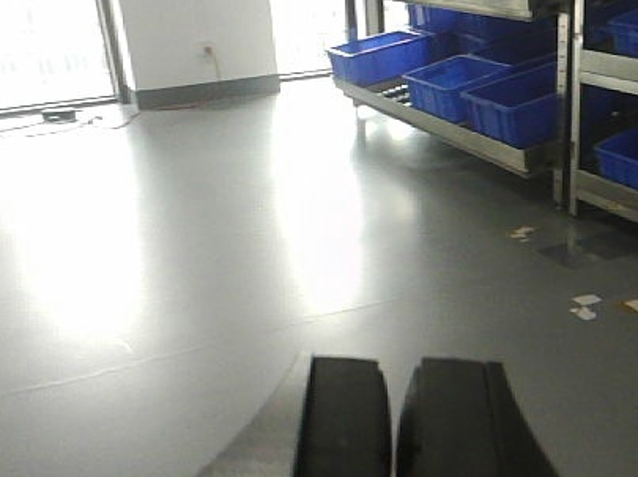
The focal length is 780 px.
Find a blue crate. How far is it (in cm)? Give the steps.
Pixel: (452, 71)
Opposite edges: (414, 104), (507, 71)
Size in the image = sqrt((507 - 414)^2 + (104 - 71)^2) = 99 px
Real size: about 36.7 cm
Depth = focal length * real size / size in the image = 780 * 36.7 / 99 = 289.2 cm
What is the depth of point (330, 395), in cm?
10.8
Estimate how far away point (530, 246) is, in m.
2.416
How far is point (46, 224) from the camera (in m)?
3.271
